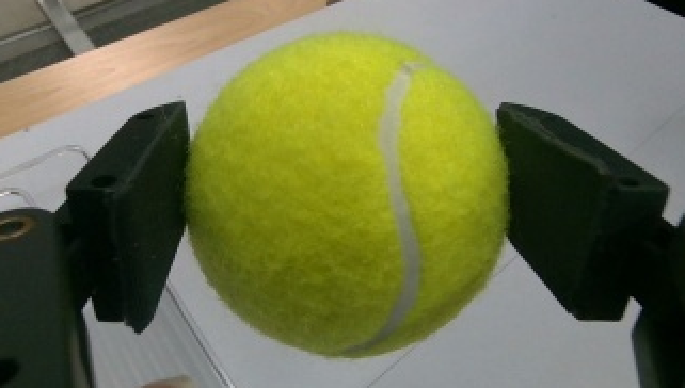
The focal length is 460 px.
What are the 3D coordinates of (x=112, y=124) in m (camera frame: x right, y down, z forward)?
(-0.179, -0.054, 0.345)

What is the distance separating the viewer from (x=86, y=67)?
0.422m

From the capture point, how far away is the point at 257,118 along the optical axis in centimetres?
8.7

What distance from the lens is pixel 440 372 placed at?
254 mm

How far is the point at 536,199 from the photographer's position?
96 mm

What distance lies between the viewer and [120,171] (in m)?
0.077

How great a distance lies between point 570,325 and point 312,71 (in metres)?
0.254

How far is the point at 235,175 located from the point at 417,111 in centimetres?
3.6

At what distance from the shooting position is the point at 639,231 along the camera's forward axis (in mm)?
80

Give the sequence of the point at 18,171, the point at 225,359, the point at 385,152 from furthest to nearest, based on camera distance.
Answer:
the point at 18,171 > the point at 225,359 > the point at 385,152

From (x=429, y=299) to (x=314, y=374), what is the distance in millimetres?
175

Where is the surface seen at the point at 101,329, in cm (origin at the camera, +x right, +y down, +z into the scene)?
(-13.1, 7.4, 24.6)

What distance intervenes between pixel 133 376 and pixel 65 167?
16.5cm

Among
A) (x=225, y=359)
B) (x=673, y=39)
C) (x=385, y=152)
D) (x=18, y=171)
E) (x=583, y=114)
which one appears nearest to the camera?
(x=385, y=152)

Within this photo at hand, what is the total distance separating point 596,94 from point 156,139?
0.424 meters

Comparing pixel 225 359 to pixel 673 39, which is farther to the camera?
pixel 673 39

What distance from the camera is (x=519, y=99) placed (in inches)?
15.84

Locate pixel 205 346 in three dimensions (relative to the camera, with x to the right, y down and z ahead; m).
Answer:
(-0.074, 0.082, 0.247)

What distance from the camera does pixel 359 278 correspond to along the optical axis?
0.276ft

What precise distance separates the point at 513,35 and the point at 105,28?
1.603 m

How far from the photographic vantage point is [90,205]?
7.2cm

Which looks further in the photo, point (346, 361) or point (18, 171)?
point (18, 171)

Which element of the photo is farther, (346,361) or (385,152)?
(346,361)
